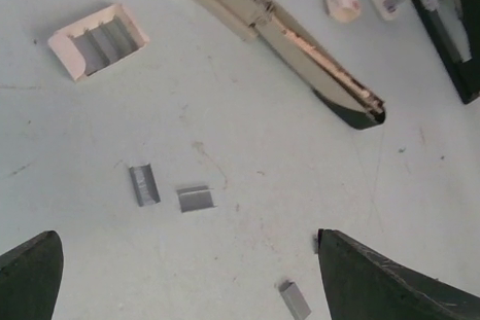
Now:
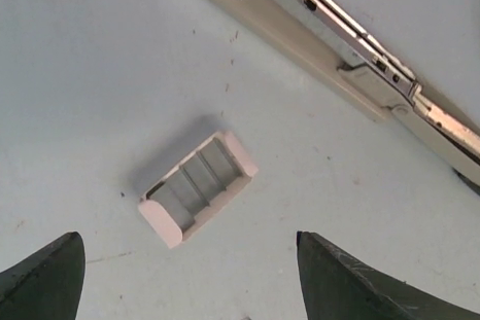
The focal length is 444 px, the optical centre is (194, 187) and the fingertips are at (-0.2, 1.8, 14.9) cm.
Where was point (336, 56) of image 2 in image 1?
out of view
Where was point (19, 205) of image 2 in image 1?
out of view
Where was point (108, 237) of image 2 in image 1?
[20, 71]
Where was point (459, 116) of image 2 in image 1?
[309, 40]
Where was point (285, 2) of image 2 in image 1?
out of view
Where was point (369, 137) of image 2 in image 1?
[241, 50]
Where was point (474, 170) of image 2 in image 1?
[325, 81]
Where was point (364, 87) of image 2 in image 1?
[231, 6]
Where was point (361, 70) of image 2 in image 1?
out of view
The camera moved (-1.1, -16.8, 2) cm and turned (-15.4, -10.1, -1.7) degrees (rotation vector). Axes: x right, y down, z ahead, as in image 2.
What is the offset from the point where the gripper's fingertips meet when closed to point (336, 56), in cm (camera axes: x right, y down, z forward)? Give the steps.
In image 1: out of view, so can't triangulate
Depth by eye: about 26.5 cm
Right of the camera = (x - centre x) * depth / focal length = (336 - 194) * 26.5 / 444 = 8.5 cm
Down from the camera = (y - centre y) * depth / focal length = (56 - 187) * 26.5 / 444 = -7.8 cm
Offset = (right, down, depth) - fingertips = (8.5, -7.8, 26.5) - (-0.2, 1.8, 14.9) = (8.7, -9.6, 11.6) cm
Would the fingertips close on that exact spot? no
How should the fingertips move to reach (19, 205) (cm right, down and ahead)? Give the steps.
In image 1: out of view, so can't triangulate
Depth by eye: about 21.5 cm
Right of the camera = (x - centre x) * depth / focal length = (19 - 194) * 21.5 / 444 = -8.5 cm
Down from the camera = (y - centre y) * depth / focal length = (205 - 187) * 21.5 / 444 = 0.9 cm
Offset = (right, down, depth) - fingertips = (-8.5, 0.9, 21.5) - (-0.2, 1.8, 14.9) = (-8.3, -0.9, 6.6) cm
Would the fingertips close on that exact spot? no
